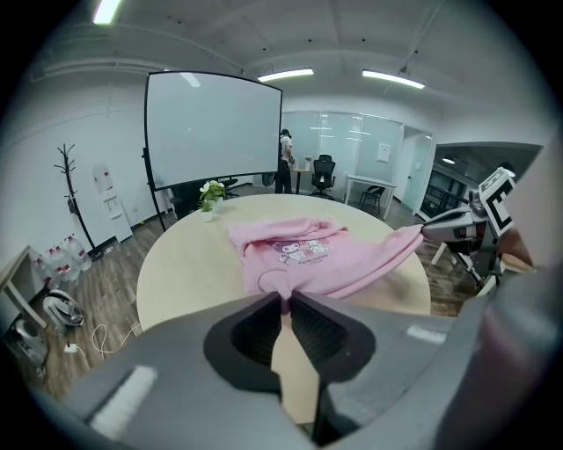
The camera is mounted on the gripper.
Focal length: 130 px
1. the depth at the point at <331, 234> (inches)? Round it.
17 in
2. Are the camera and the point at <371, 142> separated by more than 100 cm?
yes
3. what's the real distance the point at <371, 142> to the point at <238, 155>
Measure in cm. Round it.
349 cm
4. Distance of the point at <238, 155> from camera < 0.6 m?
no
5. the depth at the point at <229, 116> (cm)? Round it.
85 cm
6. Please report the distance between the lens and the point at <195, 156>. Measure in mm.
842 mm
